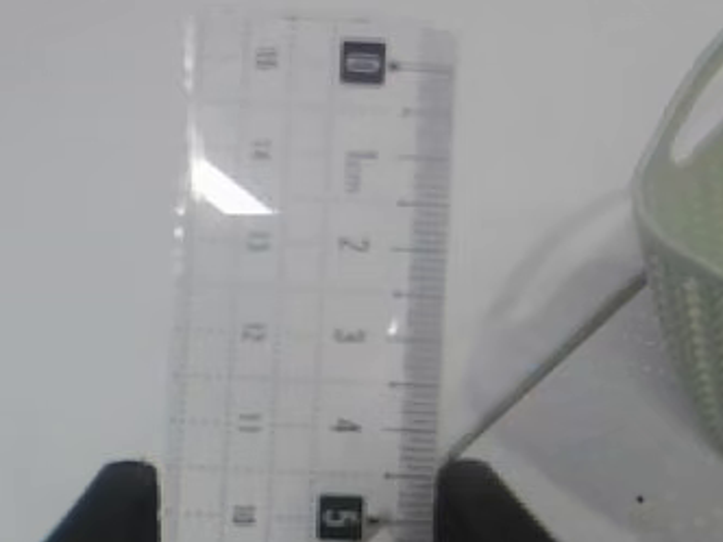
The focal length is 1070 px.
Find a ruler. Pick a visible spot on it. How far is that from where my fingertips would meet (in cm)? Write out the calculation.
Where the fingertips would meet: at (296, 538), depth ≈ 12.0 cm
Ruler: at (301, 466), depth ≈ 11.9 cm
Ahead = object depth − fingertip depth = 11.9 − 12.0 = -0.1 cm
Right of the fingertips ≈ 0.1 cm
Down from the fingertips ≈ -0.8 cm
Straight-line distance = √(ahead² + right² + down²) = √((-0.1)² + 0.1² + (-0.8)²) = 0.8 cm
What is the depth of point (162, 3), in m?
0.620
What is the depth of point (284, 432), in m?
0.119
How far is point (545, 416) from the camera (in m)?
0.339
